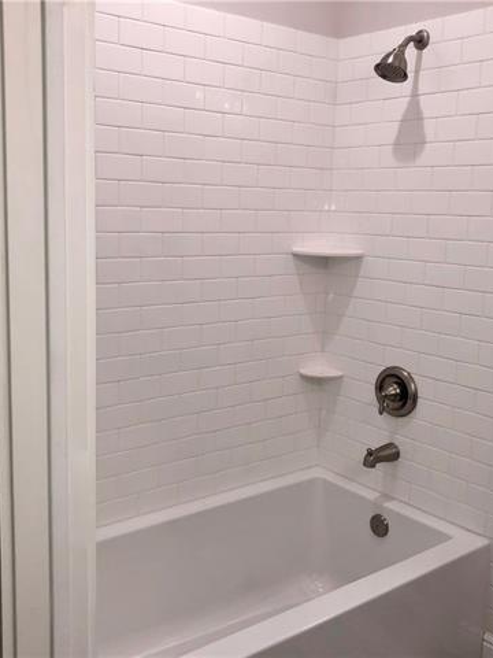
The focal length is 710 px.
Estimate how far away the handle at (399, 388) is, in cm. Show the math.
Edges: (396, 366), (396, 417)
True span ≈ 18.3 cm
Span in pixels = 417 - 366 = 51 px
Depth = focal length · true span / span in pixels = 710 · 18.3 / 51 = 254.8 cm
